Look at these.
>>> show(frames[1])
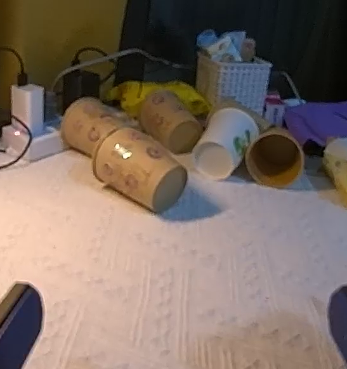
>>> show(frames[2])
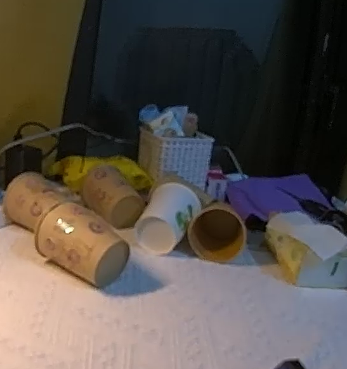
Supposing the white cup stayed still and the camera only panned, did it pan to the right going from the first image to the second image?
yes
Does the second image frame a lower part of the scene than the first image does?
no
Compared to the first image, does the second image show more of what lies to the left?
no
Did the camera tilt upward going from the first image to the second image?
yes
